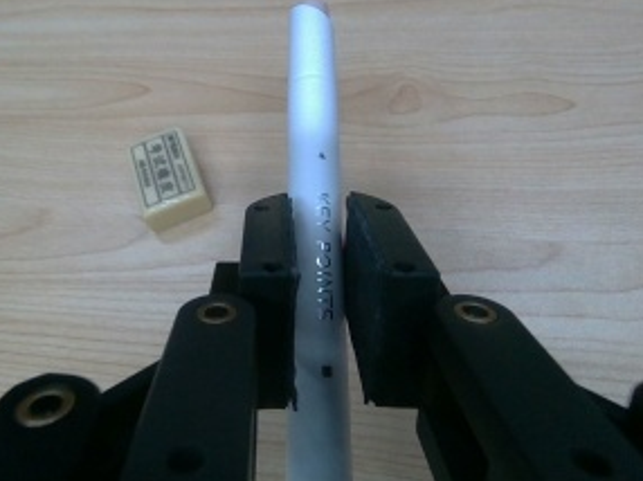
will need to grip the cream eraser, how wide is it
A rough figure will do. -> 21 mm
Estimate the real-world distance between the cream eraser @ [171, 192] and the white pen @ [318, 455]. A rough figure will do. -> 105 mm
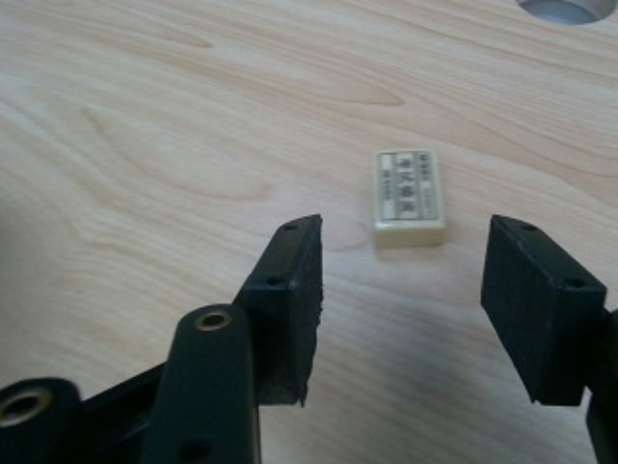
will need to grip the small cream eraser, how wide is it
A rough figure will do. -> 21 mm
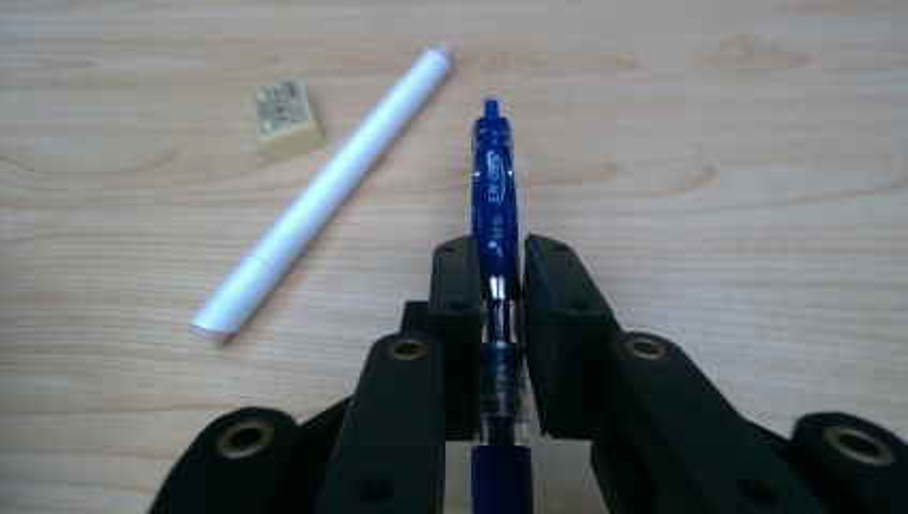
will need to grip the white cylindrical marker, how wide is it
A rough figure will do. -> 12 mm
